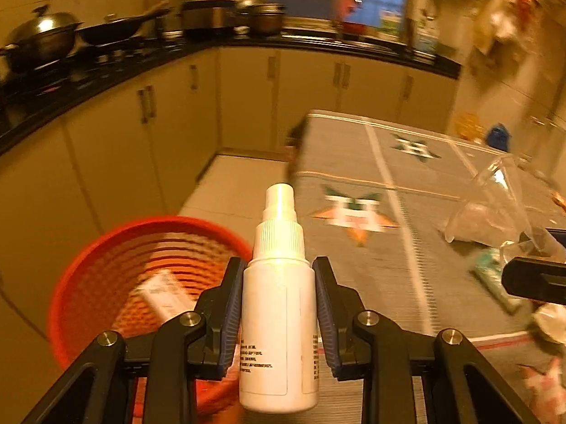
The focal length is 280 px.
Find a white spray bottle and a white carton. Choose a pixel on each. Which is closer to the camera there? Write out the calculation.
White spray bottle: pixel (279, 322), depth ≈ 8.9 cm
White carton: pixel (163, 293), depth ≈ 27.6 cm
Compare the depths: 8.9 < 27.6
Closer to the camera: white spray bottle
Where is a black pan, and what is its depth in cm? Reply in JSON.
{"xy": [118, 27], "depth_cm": 84.8}
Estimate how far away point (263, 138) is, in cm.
174.7
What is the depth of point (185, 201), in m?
1.41
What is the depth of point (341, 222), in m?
0.31
